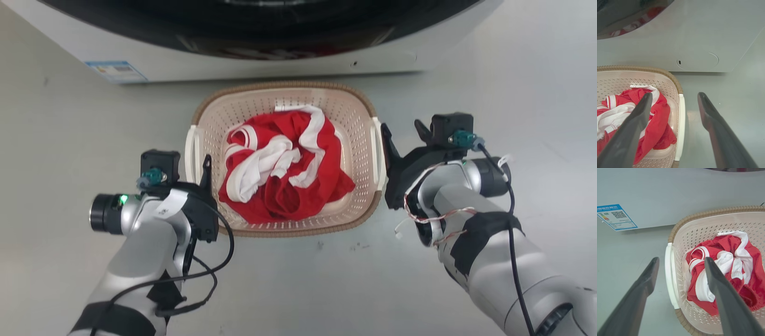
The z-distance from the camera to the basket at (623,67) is 10 in.
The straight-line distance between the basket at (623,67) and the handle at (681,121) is 7 in.
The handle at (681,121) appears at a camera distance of 7 in.
